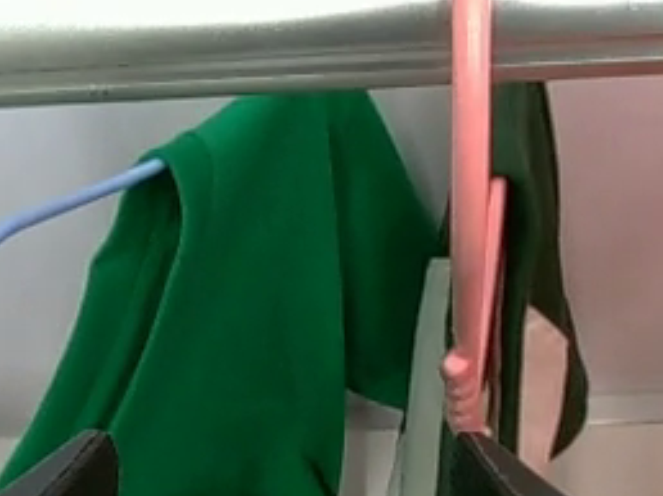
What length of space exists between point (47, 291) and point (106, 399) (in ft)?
0.99

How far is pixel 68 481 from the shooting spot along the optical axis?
0.12 meters

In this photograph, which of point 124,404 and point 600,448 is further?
point 600,448

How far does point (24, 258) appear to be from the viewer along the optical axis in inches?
21.68

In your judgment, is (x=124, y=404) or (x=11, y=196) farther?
(x=11, y=196)

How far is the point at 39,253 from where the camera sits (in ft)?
1.79

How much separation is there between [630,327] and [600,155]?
14.4 centimetres

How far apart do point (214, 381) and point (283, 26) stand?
0.24 meters

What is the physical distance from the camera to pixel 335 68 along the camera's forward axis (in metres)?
0.12

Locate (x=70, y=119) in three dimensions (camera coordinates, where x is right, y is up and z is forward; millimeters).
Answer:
(-122, 59, 470)

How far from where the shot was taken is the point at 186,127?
1.549ft

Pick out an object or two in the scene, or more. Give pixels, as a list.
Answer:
- pink hanger (468, 217)

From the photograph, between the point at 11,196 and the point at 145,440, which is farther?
the point at 11,196

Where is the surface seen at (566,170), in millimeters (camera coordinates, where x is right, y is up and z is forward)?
(113, 36, 494)

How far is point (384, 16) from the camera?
119mm

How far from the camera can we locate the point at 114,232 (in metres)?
0.29

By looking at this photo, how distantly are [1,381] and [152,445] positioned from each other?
369 millimetres

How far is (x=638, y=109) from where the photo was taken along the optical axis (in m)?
0.46
